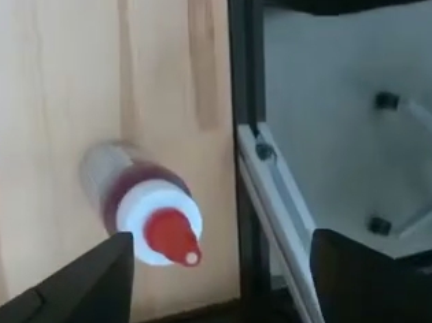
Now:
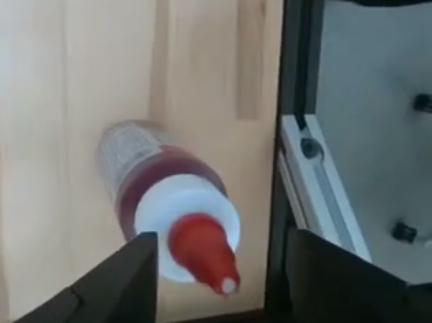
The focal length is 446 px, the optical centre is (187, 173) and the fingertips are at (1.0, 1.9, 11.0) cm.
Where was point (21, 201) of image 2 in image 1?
[16, 222]
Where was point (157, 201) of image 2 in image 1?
[132, 205]
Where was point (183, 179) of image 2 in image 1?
[151, 184]
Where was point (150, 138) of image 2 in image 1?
[123, 155]
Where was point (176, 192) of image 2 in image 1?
[146, 195]
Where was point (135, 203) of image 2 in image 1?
[114, 209]
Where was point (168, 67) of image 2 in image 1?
[134, 93]
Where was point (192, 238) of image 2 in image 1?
[161, 225]
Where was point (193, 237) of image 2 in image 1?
[162, 224]
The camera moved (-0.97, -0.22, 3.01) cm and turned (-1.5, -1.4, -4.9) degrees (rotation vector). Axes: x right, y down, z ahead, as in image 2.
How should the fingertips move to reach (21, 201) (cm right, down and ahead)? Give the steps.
Match in image 1: (16, 222)
Lens distortion: small
With the camera's turn undone = (16, 222) rotated by (1.5, 1.4, 4.9) degrees = (26, 196)
Disparity in x = 26 - 21 = 5 px, too small to triangulate
Depth by eye ≈ 20.6 cm
Right of the camera = (x - centre x) × depth / focal length = (21 - 187) × 20.6 / 446 = -7.7 cm
Down from the camera = (y - centre y) × depth / focal length = (201 - 173) × 20.6 / 446 = 1.3 cm
Offset = (right, down, depth) - fingertips = (-7.7, 1.3, 20.6) - (1.0, 1.9, 11.0) = (-8.7, -0.6, 9.6) cm
If I closed now, would that point be between the fingertips? no
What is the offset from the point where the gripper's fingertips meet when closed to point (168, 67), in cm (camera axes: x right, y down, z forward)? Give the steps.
Match in image 1: (134, 93)
Lens distortion: small
With the camera's turn undone = (134, 93) rotated by (1.5, 1.4, 4.9) degrees = (152, 77)
Disparity in x = 152 - 168 = -16 px
Pixels from centre = 152 - 187 = -35 px
Depth = (focal length × move right - pixels from centre × move ahead) / disparity = (446 × (-0.97) - (-35) × 3.01) / (-16) = (-432.62 - (-105.35)) / (-16) = -327.27 / (-16) = 20.5 cm
Right of the camera = (x - centre x) × depth / focal length = (168 - 187) × 20.5 / 446 = -0.9 cm
Down from the camera = (y - centre y) × depth / focal length = (67 - 173) × 20.5 / 446 = -4.9 cm
Offset = (right, down, depth) - fingertips = (-0.9, -4.9, 20.5) - (1.0, 1.9, 11.0) = (-1.9, -6.8, 9.5) cm
If I closed now, would that point be between the fingertips? no
